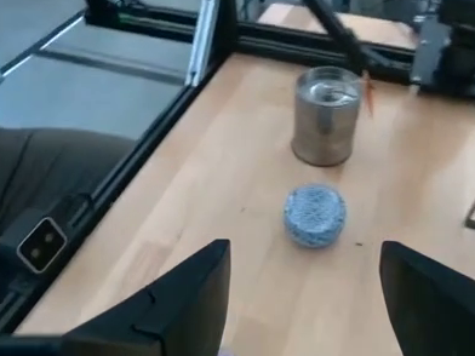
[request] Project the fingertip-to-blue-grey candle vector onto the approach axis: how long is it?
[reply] roughly 25.5cm
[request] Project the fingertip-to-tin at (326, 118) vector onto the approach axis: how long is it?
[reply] roughly 33.1cm
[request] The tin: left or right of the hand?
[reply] right
